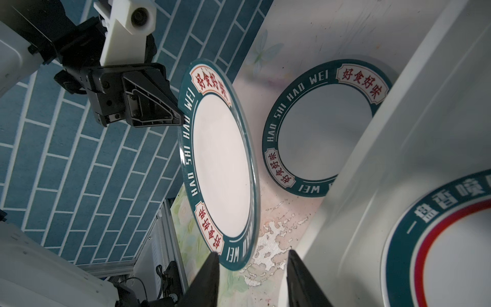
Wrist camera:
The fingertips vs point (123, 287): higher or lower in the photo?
higher

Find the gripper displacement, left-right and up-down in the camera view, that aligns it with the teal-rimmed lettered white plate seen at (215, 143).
left 31 millimetres, up 24 millimetres

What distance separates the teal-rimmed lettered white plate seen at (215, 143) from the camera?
approximately 173 millimetres

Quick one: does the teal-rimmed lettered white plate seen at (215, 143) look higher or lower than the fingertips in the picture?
higher

